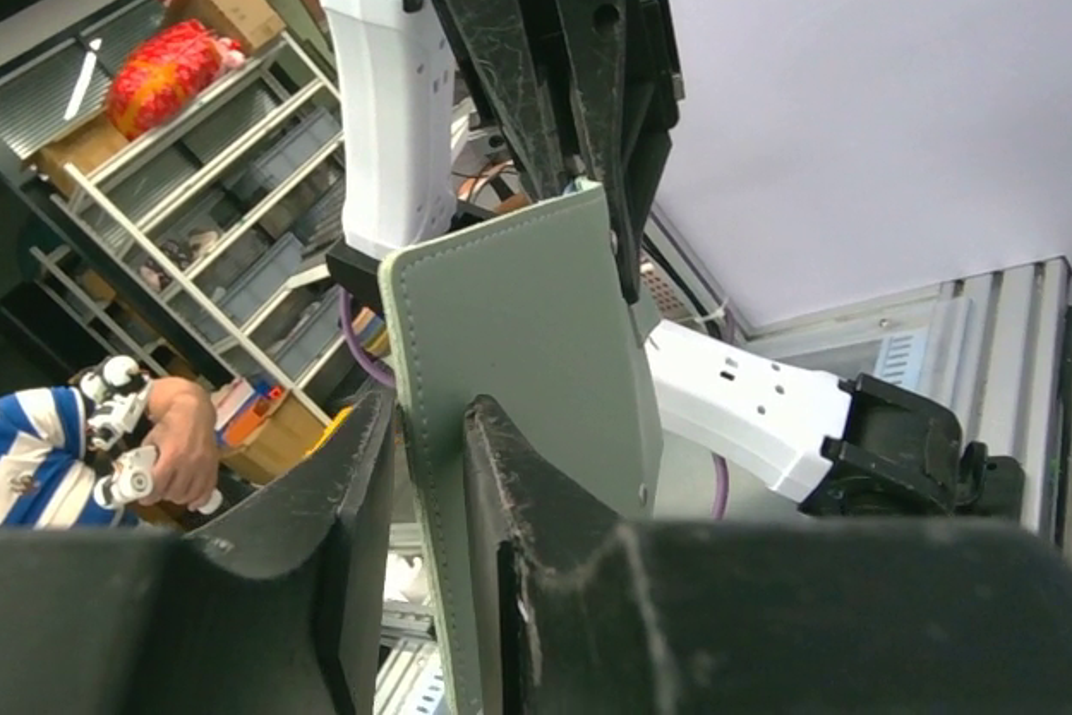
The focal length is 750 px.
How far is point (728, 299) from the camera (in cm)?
80.0
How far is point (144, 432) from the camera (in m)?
1.182
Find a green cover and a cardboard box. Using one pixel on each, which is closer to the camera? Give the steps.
Green cover: pixel (511, 324), depth ≈ 15.3 cm
Cardboard box: pixel (93, 141), depth ≈ 364.2 cm
Comparison: 15.3 < 364.2
Closer: green cover
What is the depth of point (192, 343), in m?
3.871
